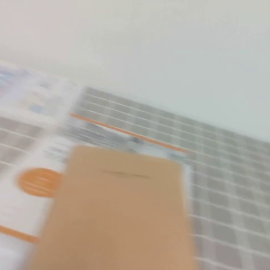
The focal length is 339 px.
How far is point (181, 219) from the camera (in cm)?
34.6
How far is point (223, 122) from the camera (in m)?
0.729
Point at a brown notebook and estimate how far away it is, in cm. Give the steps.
Position in the image: (115, 208)
Edge pixels: (50, 207), (189, 207)
Span in pixels = 189 - 50 = 139 px
Real span ≈ 13.9 cm
Depth = focal length · real span / span in pixels = 339 · 13.9 / 139 = 33.9 cm
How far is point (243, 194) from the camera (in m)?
0.526
